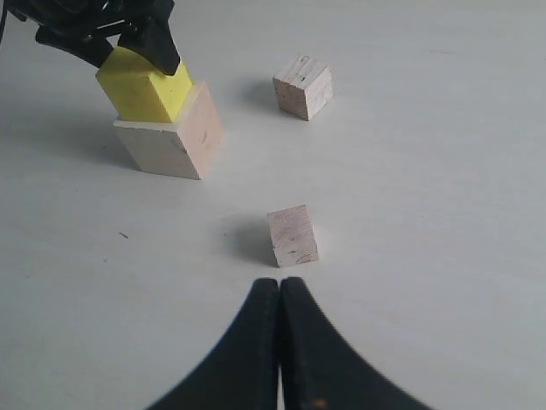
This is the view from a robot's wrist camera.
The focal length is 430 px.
Seen from the camera, the surface at (139, 134) lies at a depth of 45.6 cm.
From the surface at (87, 329) to the surface at (508, 246) it is 39.6 cm.
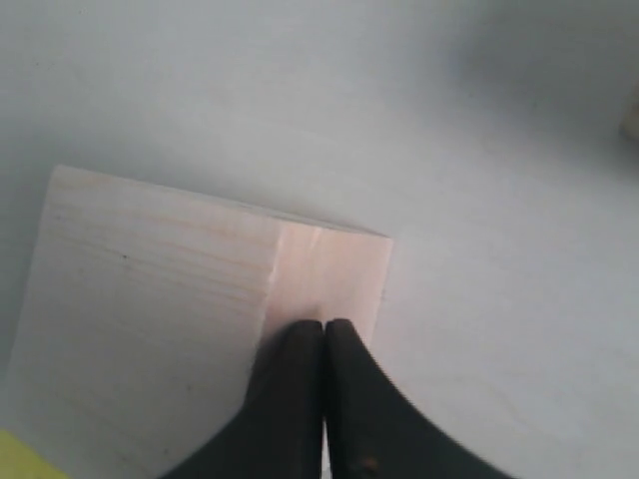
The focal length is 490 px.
Seen from the camera, the surface at (39, 297) lies at a depth of 13.6 cm.
From the surface at (478, 204) to the surface at (101, 16) it is 21.7 cm.
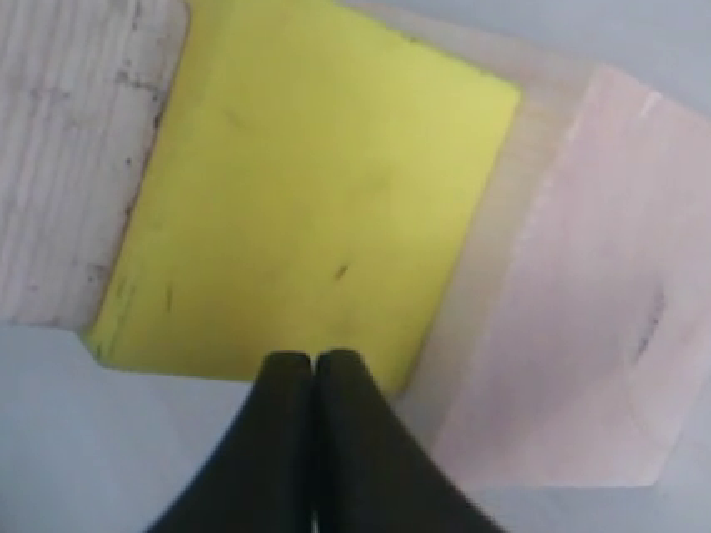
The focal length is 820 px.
Seen from the camera, the surface at (685, 523) lies at a depth of 19.8 cm.
From the surface at (292, 187) to the surface at (298, 137) it is 0.8 cm.
